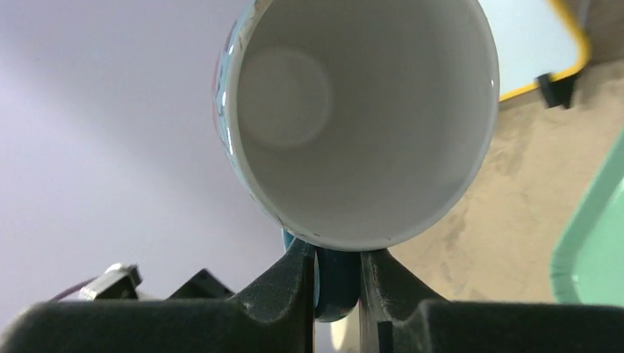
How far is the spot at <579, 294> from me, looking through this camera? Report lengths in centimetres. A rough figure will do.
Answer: 29
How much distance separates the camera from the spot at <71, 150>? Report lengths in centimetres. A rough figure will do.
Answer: 74
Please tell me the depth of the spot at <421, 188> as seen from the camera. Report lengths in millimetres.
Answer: 117
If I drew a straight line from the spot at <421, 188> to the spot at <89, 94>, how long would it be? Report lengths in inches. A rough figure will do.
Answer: 30
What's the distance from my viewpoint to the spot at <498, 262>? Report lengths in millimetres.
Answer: 404
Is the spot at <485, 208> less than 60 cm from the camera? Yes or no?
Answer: yes
